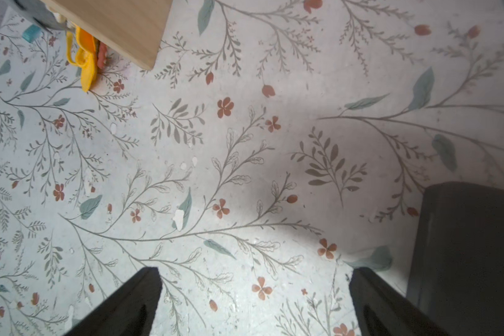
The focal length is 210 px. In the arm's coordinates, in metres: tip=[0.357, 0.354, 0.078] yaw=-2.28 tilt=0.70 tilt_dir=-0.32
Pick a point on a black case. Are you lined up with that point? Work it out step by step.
Black case: at (481, 263)
Going straight down, the gripper lands at: (281, 251)
Error right in the image ≈ 0.104 m
Error up in the image ≈ 0.006 m (as if seen from straight overhead; perspective puts the point's pixel below the landing spot)
Image right, in the arm's axes = (cos(yaw), sin(yaw)) = (cos(-2.28), sin(-2.28)) = (-0.651, -0.759)
Image up, in the arm's axes = (-sin(yaw), cos(yaw)) = (0.759, -0.651)
Move = error right * image right + error up * image up = 0.104 * (-0.651, -0.759) + 0.006 * (0.759, -0.651) = (-0.063, -0.083) m
Target = tip + move = (0.357, 0.354) + (-0.063, -0.083) = (0.294, 0.271) m
Length of the move = sqrt((-0.063)^2 + (-0.083)^2) = 0.104 m
Lined up (within 0.02 m)? 0.104 >= 0.02, so no
